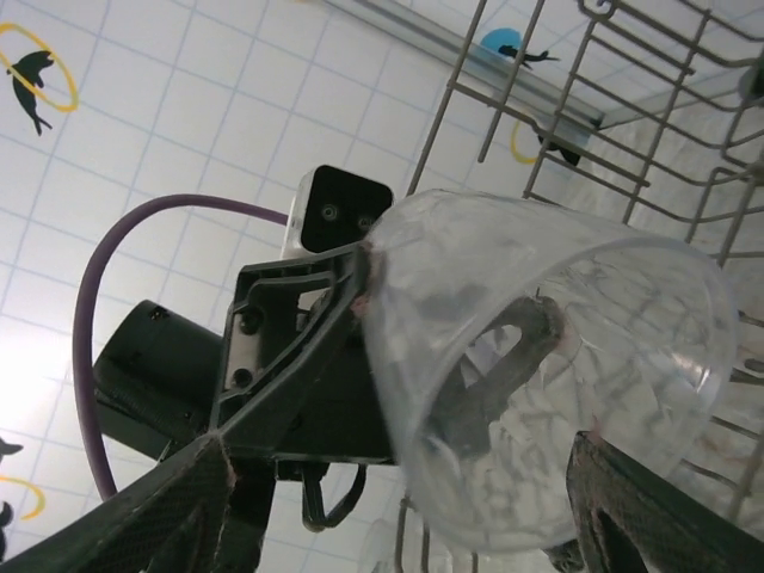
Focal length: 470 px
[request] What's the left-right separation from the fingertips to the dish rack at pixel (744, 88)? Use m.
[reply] right by 0.260
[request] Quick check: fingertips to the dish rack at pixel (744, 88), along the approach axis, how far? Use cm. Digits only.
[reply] 30.6
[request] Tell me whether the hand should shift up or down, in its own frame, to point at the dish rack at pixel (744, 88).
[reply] up
